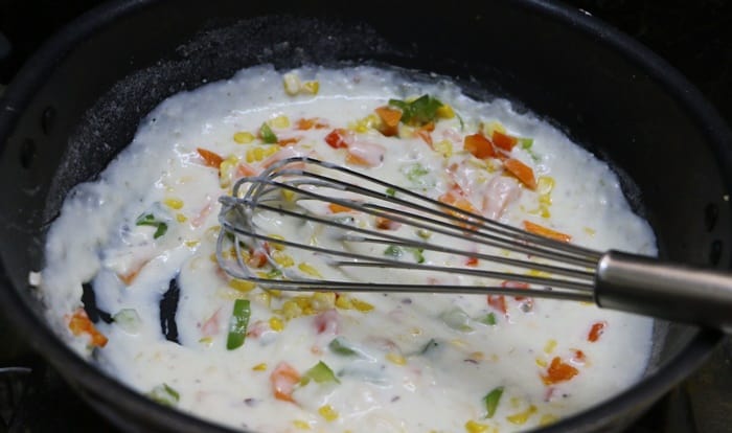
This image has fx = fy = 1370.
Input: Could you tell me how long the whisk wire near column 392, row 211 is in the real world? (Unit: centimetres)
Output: 13.5
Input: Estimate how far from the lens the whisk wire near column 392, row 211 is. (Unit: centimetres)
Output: 47.2
